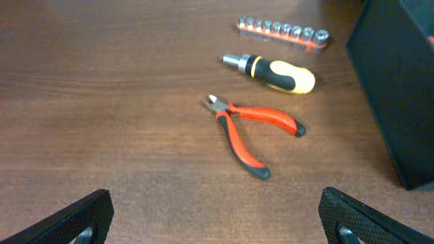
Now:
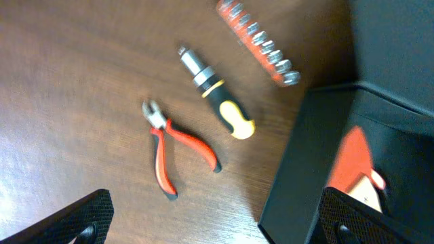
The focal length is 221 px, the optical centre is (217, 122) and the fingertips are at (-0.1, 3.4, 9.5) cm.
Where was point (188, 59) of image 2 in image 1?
[227, 58]
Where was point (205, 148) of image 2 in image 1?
[275, 111]
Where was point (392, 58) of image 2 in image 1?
out of view
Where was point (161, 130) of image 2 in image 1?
[225, 111]
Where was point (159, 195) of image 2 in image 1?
[248, 183]
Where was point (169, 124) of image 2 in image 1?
[231, 105]
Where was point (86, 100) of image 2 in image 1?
[156, 117]
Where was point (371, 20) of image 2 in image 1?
out of view
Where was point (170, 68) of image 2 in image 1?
[217, 74]
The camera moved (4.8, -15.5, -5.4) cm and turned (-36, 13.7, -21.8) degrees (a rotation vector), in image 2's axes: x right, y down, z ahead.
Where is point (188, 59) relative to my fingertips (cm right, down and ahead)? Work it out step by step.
In image 1: (227, 58)
Lens distortion: small
Corrected for the turn = (227, 58) rotated by (36, -13.7, 21.8) degrees = (237, -156)
Parallax in y = -156 - 59 = -215 px
Pixels from centre = -156 - 122 = -278 px
Depth = (focal length * move down - pixels from centre * move ahead) / parallax = (221 * (-15.5) - (-278) * (-5.4)) / (-215) = (-3425.5 - 1501.2) / (-215) = -4926.7 / (-215) = 22.9 cm
Right of the camera = (x - centre x) * depth / focal length = (188 - 217) * 22.9 / 221 = -3.0 cm
Down from the camera = (y - centre y) * depth / focal length = (59 - 122) * 22.9 / 221 = -6.5 cm
From the fingertips = (right, down, depth) - fingertips = (-3.0, -6.5, 22.9) - (-0.1, 3.4, 9.5) = (-2.9, -9.9, 13.4) cm
Between the fingers? no
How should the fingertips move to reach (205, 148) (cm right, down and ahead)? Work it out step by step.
In image 1: (275, 111)
Lens distortion: small
Corrected for the turn = (275, 111) rotated by (36, -13.7, 21.8) degrees = (258, -29)
Parallax in y = -29 - 148 = -177 px
Pixels from centre = -29 - 122 = -151 px
Depth = (focal length * move down - pixels from centre * move ahead) / parallax = (221 * (-15.5) - (-151) * (-5.4)) / (-177) = (-3425.5 - 815.4) / (-177) = -4240.9 / (-177) = 24.0 cm
Right of the camera = (x - centre x) * depth / focal length = (205 - 217) * 24.0 / 221 = -1.3 cm
Down from the camera = (y - centre y) * depth / focal length = (148 - 122) * 24.0 / 221 = 2.8 cm
From the fingertips = (right, down, depth) - fingertips = (-1.3, 2.8, 24.0) - (-0.1, 3.4, 9.5) = (-1.2, -0.6, 14.5) cm
Between the fingers? no
